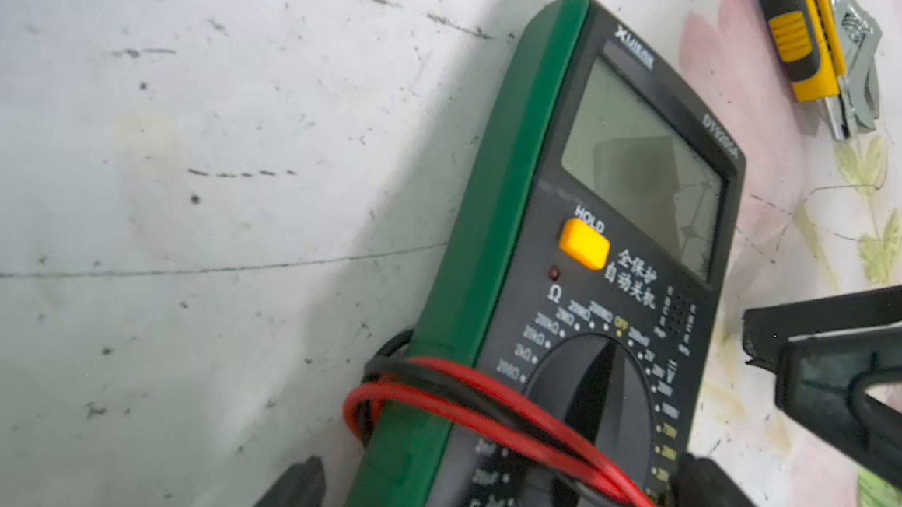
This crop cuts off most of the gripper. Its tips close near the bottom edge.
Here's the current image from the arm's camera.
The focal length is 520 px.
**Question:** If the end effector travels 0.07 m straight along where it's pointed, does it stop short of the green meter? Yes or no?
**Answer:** no

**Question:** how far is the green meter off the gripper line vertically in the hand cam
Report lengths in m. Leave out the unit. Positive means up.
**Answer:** 0.011

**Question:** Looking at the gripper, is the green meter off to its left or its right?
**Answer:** right

